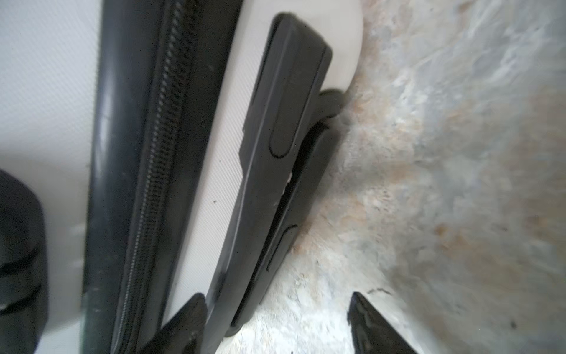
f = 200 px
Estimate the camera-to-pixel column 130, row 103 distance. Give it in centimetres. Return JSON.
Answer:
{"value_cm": 6.0}
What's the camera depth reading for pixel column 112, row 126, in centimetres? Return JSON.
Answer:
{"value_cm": 6.2}
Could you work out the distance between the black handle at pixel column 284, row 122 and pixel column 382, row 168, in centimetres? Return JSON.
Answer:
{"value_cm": 6.5}
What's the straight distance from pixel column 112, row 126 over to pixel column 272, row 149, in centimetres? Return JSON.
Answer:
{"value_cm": 5.3}
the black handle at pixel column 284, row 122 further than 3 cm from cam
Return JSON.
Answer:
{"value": true}
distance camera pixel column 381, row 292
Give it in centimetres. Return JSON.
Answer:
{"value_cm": 10.3}
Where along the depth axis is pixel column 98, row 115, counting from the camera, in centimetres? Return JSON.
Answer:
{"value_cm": 6.1}
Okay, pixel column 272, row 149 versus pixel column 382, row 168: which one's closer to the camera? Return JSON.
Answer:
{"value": "pixel column 272, row 149"}
